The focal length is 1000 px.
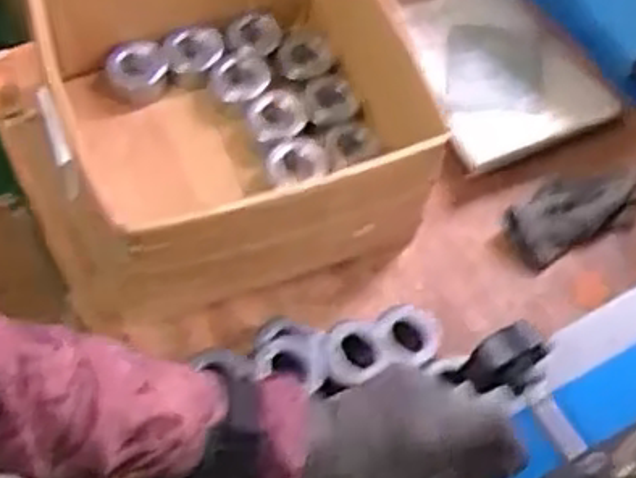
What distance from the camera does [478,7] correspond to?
115.3 cm

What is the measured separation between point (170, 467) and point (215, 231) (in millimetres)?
316

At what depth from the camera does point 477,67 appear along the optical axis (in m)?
1.11

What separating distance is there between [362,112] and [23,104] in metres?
0.36

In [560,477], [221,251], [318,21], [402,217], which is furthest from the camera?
[318,21]

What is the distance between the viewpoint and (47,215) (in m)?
1.01

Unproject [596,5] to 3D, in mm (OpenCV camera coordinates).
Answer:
(290, -243, 1031)

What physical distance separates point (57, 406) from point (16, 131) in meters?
0.62

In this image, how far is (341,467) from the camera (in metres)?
0.56

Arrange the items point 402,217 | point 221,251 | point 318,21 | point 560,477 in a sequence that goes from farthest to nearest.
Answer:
point 318,21
point 402,217
point 221,251
point 560,477

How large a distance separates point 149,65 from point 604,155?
50.3cm

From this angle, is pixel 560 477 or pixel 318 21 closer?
pixel 560 477

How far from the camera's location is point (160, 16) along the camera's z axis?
1.03m

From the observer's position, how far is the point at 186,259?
2.769 ft

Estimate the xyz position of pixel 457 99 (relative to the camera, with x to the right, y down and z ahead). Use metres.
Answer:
(0.152, -0.152, 1.085)

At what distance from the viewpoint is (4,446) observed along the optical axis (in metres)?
0.49

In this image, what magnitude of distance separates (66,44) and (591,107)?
1.811ft

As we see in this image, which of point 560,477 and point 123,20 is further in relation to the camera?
point 123,20

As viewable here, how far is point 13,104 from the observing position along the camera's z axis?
1.06 m

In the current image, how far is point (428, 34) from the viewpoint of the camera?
1111 mm

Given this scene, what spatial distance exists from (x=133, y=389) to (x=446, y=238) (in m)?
0.55

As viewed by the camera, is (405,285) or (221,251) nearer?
(221,251)

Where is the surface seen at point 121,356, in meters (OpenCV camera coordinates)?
(-0.103, 0.061, 0.530)
